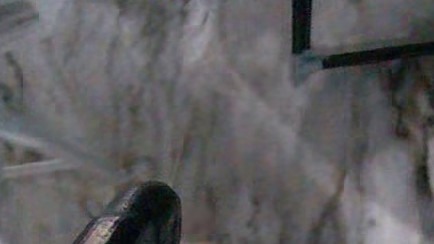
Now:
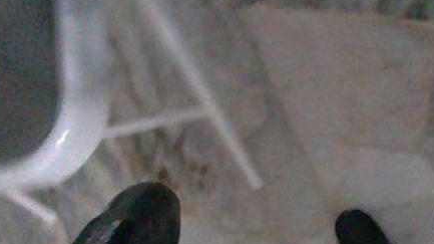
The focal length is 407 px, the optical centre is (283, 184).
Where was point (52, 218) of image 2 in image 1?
out of view
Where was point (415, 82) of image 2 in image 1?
out of view
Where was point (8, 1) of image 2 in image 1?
out of view
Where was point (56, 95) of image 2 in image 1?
out of view
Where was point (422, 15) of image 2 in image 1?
out of view
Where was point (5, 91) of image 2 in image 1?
out of view
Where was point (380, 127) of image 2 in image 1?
out of view
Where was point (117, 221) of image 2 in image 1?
on the gripper
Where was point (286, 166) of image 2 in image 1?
out of view
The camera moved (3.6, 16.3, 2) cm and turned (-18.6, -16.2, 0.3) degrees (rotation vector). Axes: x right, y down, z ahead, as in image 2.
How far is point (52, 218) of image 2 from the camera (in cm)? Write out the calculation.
Same point in image 1: out of view, so can't triangulate
Depth ≈ 75.9 cm
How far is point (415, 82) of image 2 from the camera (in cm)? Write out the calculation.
Same point in image 1: out of view, so can't triangulate
Depth ≈ 63.6 cm
